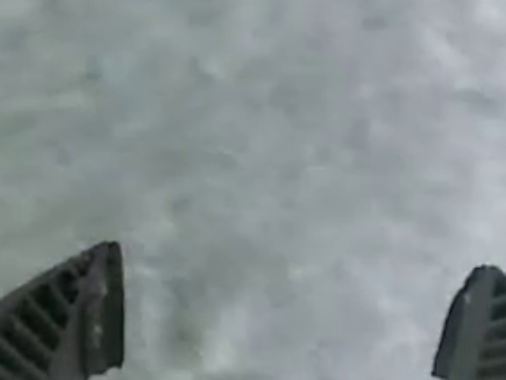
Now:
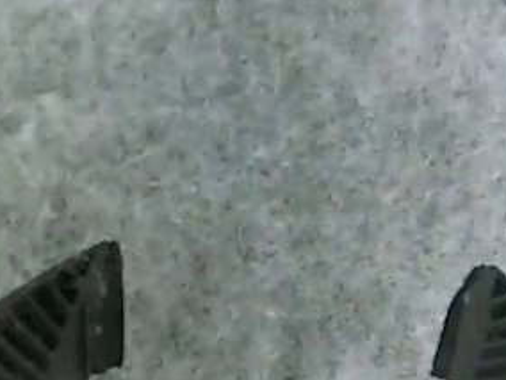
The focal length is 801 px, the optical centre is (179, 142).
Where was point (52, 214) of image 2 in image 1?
out of view
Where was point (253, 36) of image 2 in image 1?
[107, 26]
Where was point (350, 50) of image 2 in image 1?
[198, 28]
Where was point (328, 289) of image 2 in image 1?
[205, 246]
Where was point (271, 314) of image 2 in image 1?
[154, 275]
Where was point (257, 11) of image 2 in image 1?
[107, 3]
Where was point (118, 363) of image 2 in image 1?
on the gripper
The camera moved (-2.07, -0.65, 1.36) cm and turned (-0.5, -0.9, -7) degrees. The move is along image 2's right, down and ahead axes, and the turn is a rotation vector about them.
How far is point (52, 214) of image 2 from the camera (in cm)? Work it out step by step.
In image 1: out of view, so can't triangulate
Depth ≈ 12.8 cm
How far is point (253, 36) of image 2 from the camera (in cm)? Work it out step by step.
In image 1: (107, 26)
Lens distortion: small
With the camera's turn undone = (107, 26) rotated by (0.5, 0.9, 7) degrees = (135, 12)
Parallax in x = 135 - 253 = -118 px
Pixels from centre = 135 - 179 = -44 px
Depth = (focal length * move right - pixels from centre * move ahead) / parallax = (801 * (-2.07) - (-44) * 1.36) / (-118) = (-1658.07 - (-59.84)) / (-118) = -1598.23 / (-118) = 13.5 cm
